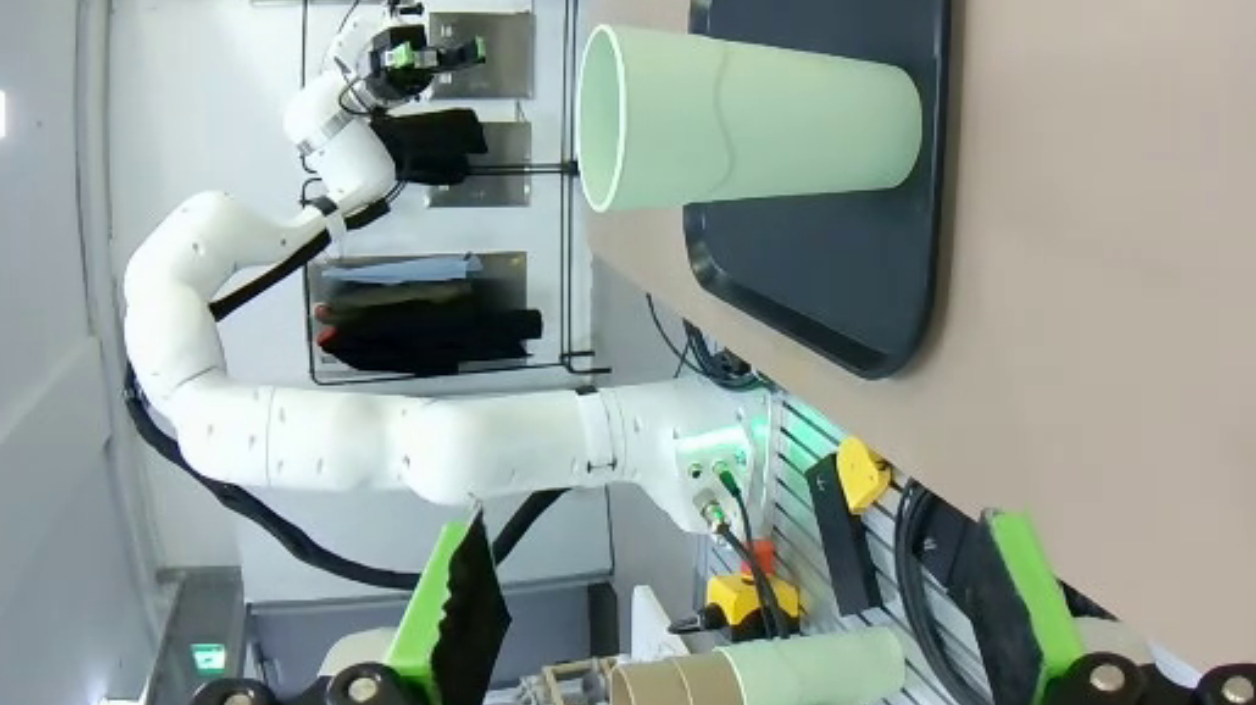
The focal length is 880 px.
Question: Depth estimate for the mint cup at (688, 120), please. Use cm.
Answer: roughly 37.4 centimetres

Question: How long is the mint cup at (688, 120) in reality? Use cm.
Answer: roughly 17.1 centimetres

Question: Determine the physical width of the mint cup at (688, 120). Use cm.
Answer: roughly 7.0 centimetres

